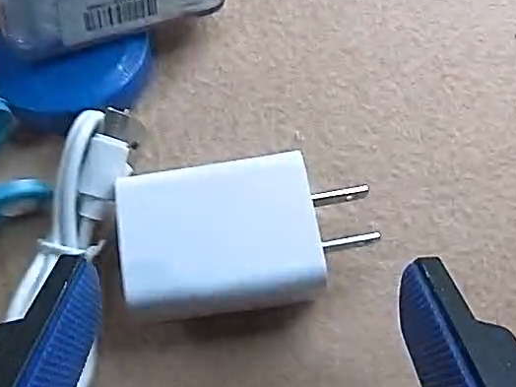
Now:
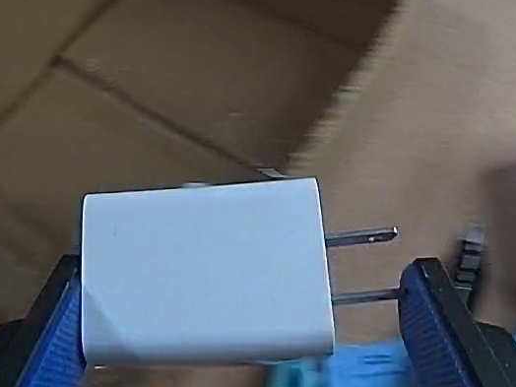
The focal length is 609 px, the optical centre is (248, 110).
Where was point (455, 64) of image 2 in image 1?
out of view
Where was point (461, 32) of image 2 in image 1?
out of view
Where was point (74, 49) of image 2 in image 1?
out of view
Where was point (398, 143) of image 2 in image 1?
out of view
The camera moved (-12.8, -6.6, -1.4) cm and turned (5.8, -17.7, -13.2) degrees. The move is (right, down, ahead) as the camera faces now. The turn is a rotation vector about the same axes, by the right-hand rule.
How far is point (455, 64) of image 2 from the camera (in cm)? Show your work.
Match in image 1: out of view, so can't triangulate
Depth: about 27.7 cm
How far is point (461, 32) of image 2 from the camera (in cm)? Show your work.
Match in image 1: out of view, so can't triangulate
Depth: about 28.8 cm
